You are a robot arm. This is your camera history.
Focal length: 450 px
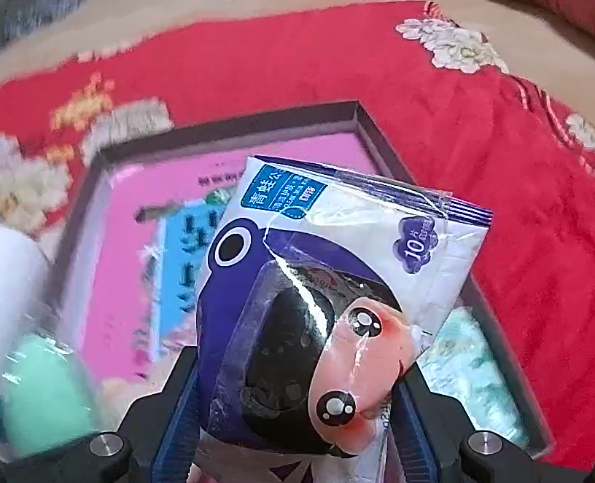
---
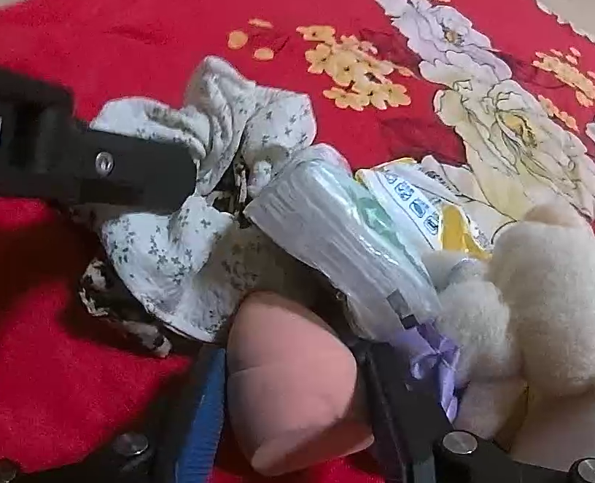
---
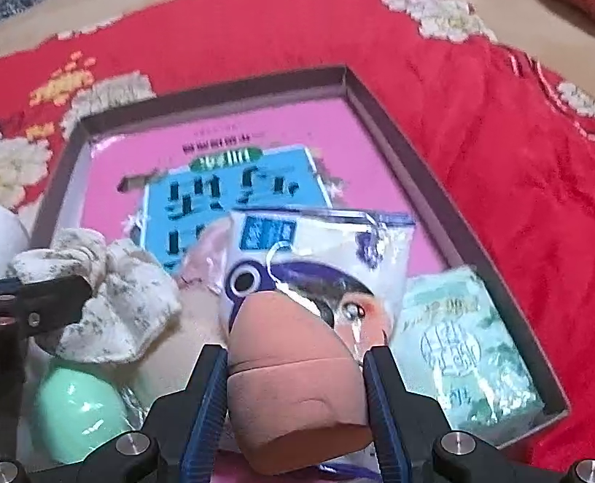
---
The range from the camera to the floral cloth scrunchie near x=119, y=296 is 6.4in.
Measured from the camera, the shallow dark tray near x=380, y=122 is 11.6in away.
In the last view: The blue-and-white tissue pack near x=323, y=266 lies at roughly 6.7in from the camera.
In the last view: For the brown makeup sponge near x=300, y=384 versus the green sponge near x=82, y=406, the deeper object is the green sponge.
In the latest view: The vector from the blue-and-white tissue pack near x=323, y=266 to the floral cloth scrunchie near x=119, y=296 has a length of 3.1in.
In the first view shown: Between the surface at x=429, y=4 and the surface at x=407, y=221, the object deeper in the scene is the surface at x=429, y=4.
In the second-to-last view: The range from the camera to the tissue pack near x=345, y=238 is 4.2in.
